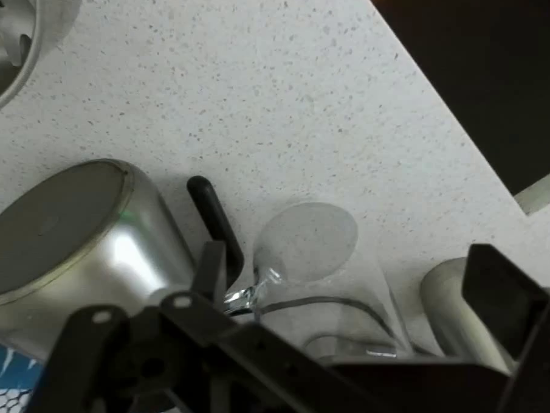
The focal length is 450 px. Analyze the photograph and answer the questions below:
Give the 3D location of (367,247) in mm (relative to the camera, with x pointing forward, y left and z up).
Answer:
(450, -93, -41)

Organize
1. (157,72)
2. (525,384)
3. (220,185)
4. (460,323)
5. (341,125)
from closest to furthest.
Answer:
(525,384)
(157,72)
(341,125)
(220,185)
(460,323)

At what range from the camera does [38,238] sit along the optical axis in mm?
309

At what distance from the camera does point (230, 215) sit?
16.41 inches

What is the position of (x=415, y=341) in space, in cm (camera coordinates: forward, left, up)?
(54.3, -17.0, -16.3)

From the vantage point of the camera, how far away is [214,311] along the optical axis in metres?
0.111

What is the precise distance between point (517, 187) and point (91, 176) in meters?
0.410

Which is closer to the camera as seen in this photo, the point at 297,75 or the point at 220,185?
the point at 297,75

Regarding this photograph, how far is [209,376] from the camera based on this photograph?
97 millimetres

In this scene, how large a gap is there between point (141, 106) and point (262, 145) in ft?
0.339

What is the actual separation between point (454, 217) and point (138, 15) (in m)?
0.330

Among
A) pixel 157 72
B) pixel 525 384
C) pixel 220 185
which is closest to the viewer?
pixel 525 384

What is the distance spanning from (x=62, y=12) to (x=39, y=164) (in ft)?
0.514

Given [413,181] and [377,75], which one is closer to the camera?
[377,75]

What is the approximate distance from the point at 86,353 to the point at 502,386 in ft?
0.280

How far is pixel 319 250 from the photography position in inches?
17.50

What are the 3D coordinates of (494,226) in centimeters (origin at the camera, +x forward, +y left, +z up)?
(44.6, -21.5, -2.0)

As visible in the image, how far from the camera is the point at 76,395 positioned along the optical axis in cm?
8.2

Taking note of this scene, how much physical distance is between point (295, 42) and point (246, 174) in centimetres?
11.9

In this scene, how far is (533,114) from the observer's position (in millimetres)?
441

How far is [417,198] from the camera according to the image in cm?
42.0

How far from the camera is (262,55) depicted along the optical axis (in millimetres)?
334

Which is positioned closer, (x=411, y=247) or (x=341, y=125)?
(x=341, y=125)
